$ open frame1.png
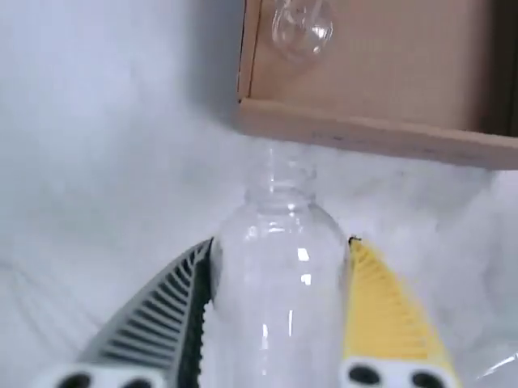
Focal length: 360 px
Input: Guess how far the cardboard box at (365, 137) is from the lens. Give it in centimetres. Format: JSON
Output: {"value_cm": 17.0}
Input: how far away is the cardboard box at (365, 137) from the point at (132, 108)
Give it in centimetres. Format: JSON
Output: {"value_cm": 12.6}
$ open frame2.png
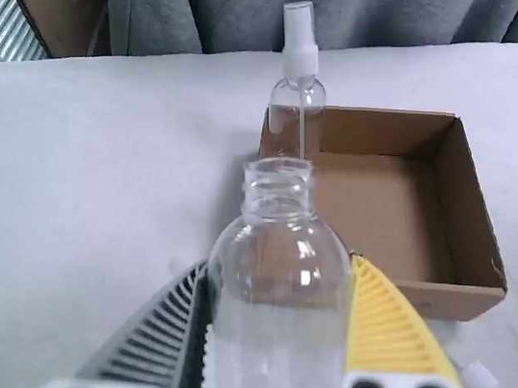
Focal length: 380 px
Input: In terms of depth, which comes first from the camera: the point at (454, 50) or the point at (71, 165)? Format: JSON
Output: {"value": "point at (71, 165)"}
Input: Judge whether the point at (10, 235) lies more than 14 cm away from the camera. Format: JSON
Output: {"value": true}
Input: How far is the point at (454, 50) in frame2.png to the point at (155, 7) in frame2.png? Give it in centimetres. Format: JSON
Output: {"value_cm": 36.8}
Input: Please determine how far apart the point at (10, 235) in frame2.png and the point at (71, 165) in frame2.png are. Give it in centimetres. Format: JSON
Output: {"value_cm": 8.0}
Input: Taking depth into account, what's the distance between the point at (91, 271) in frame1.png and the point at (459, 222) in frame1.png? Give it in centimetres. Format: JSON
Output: {"value_cm": 20.3}
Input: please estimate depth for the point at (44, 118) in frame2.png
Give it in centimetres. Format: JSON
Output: {"value_cm": 39.7}
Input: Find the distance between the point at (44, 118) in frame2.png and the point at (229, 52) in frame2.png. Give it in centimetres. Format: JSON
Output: {"value_cm": 22.3}
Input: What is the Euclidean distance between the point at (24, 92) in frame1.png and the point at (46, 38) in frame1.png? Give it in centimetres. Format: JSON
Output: {"value_cm": 3.3}
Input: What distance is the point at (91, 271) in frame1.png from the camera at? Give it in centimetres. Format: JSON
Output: {"value_cm": 20.1}
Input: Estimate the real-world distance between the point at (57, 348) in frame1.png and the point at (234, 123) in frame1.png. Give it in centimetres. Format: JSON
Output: {"value_cm": 15.5}
